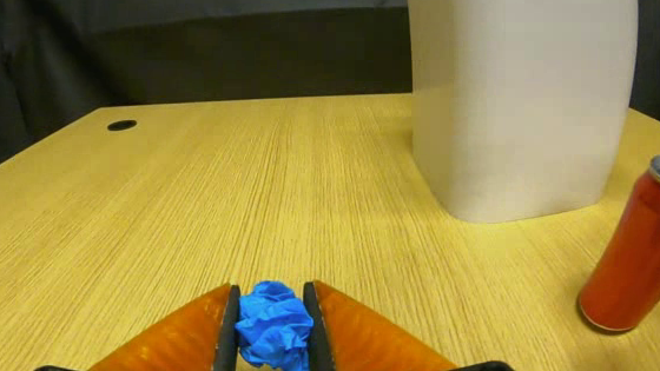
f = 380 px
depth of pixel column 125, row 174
I'd estimate 0.379 m.

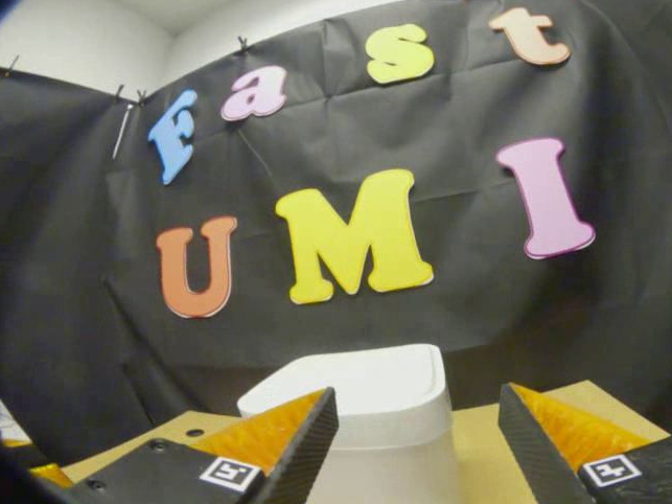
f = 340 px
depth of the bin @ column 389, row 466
I'd estimate 0.236 m.

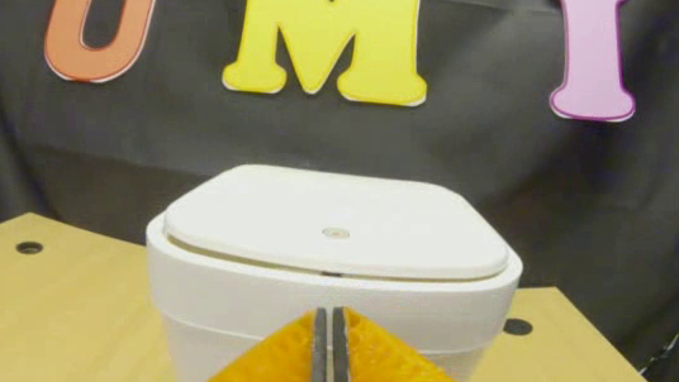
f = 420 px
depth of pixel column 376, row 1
I'd estimate 0.601 m.

